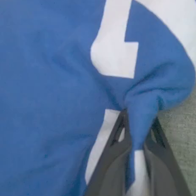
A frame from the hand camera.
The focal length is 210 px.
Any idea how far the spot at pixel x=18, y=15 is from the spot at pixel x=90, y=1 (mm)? 58 millimeters.
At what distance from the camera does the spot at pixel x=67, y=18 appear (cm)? 13.6 centimeters.
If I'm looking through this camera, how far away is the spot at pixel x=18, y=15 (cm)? 15.3 centimeters.
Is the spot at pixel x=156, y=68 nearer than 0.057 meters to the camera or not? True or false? False.
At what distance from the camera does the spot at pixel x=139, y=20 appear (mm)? 101 millimeters.
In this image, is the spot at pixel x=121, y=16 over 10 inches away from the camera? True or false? False.
